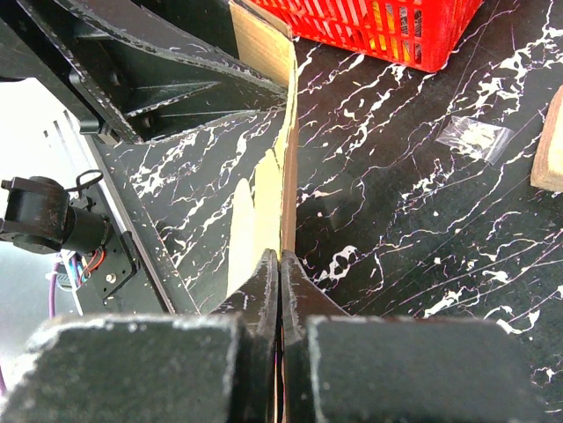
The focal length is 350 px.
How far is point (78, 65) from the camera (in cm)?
13.1
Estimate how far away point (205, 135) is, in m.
0.51
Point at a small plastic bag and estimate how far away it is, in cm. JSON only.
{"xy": [478, 140], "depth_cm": 35.3}
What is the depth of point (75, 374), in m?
0.03
